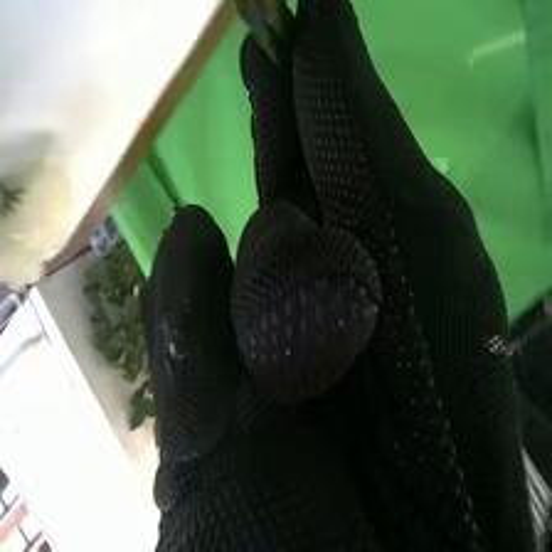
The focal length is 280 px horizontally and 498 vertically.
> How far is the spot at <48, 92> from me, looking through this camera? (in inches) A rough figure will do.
8 in.
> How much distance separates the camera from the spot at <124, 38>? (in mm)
223 mm.
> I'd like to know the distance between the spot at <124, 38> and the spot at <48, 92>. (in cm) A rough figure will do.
6 cm.
